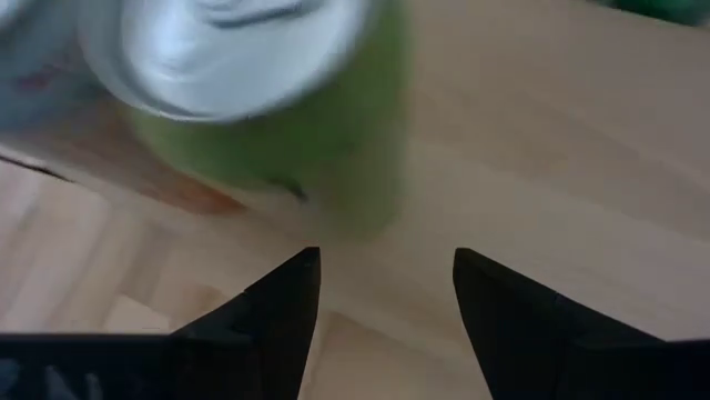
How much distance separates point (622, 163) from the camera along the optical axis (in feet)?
0.544

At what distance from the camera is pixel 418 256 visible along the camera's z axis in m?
0.165

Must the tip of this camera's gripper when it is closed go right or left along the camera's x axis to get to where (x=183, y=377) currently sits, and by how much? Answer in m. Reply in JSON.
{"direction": "left", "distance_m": 0.028}

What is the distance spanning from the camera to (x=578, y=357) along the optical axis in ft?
0.184

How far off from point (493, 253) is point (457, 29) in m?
0.121

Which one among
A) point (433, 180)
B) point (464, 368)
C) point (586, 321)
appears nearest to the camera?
point (586, 321)

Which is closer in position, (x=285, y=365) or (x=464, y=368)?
(x=285, y=365)

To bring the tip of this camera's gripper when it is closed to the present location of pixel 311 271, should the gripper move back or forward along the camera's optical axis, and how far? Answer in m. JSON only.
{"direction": "back", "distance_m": 0.020}

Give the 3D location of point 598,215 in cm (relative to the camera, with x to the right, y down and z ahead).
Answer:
(10.9, 0.5, 16.2)

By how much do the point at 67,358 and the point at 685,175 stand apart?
219 millimetres

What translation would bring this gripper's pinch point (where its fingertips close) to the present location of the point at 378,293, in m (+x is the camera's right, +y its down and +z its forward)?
(-0.001, 0.022, 0.052)

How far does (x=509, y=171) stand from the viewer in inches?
6.74

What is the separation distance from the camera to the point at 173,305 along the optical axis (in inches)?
8.41

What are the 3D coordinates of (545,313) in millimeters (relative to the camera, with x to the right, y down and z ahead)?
(35, 20, 66)

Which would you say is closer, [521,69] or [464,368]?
[464,368]

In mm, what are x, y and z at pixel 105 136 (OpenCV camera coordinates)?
(-63, -17, 89)

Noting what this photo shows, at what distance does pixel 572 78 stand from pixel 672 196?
71 mm

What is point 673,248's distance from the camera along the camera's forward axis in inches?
6.08

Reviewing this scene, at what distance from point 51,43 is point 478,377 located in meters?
0.172

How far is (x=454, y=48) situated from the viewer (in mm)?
190

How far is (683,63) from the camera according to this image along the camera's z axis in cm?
17.2

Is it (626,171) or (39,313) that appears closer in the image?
(626,171)

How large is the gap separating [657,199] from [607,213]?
0.023 m

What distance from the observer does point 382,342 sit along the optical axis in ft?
0.634

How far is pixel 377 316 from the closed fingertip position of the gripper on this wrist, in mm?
58

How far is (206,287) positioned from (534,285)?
19.0 cm

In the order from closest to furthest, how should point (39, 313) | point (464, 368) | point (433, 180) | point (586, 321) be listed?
point (586, 321)
point (464, 368)
point (433, 180)
point (39, 313)
